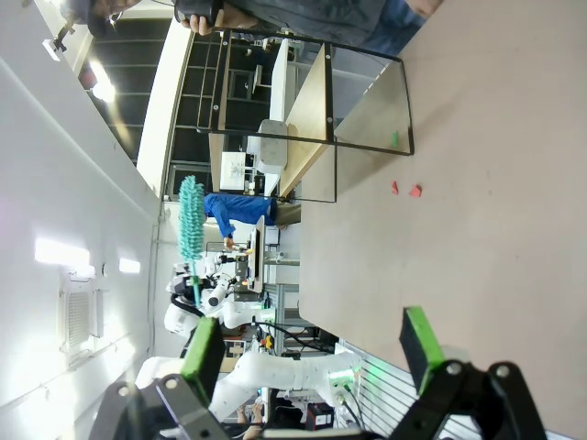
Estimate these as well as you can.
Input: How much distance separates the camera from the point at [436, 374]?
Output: 93 mm
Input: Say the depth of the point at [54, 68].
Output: 1779 mm
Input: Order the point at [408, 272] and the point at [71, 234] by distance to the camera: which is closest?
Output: The point at [408, 272]
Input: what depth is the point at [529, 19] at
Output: 254 mm
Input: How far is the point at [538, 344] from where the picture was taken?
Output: 256 mm
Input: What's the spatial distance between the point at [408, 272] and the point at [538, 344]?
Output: 287 mm
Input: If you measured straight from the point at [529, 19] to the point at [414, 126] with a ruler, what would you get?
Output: 292 mm
